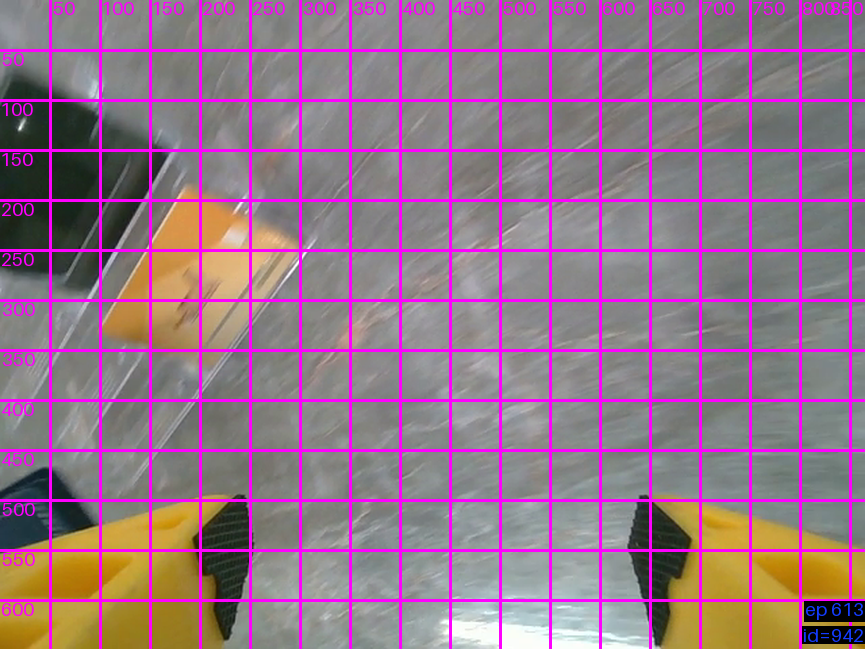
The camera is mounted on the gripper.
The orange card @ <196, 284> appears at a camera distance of 0.238 m.
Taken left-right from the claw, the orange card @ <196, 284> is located 0.110 m left.
